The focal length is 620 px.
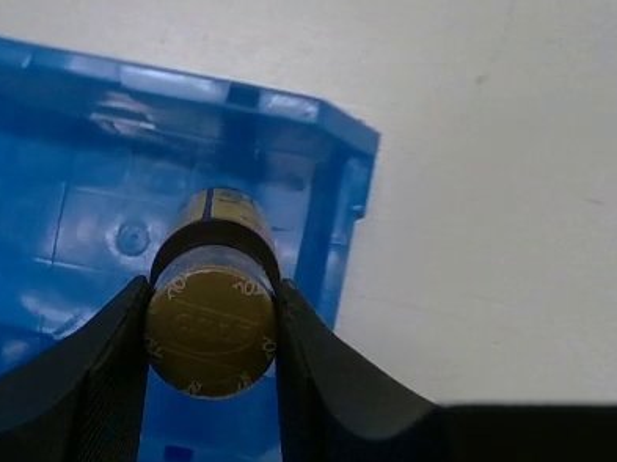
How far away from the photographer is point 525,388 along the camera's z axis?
37.4 cm

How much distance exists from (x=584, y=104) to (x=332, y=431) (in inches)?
14.08

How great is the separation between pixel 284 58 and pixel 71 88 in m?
0.135

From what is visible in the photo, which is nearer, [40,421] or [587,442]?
[587,442]

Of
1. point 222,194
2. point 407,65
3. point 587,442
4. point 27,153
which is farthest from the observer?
point 407,65

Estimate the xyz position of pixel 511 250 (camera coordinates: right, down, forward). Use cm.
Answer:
(11.6, 1.1, 36.9)

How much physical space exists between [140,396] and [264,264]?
0.044 meters

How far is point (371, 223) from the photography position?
0.357m

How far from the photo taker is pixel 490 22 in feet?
1.187

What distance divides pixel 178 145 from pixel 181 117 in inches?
2.63

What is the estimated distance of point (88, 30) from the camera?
33.0 centimetres

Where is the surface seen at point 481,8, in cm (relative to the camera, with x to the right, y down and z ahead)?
(9.8, -12.7, 36.1)

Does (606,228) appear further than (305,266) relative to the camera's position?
Yes

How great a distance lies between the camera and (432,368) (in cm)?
36.6

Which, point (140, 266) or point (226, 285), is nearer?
point (226, 285)

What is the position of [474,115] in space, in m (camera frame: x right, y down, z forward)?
(0.094, -0.066, 0.363)

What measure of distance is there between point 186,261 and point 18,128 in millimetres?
245

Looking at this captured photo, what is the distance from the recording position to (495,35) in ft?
1.189

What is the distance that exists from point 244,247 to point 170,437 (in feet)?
0.404

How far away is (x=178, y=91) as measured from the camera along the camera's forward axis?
0.763ft

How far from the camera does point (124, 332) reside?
0.110 meters

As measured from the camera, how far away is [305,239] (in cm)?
34.1

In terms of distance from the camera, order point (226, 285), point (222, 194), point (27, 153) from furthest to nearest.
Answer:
point (27, 153) → point (222, 194) → point (226, 285)
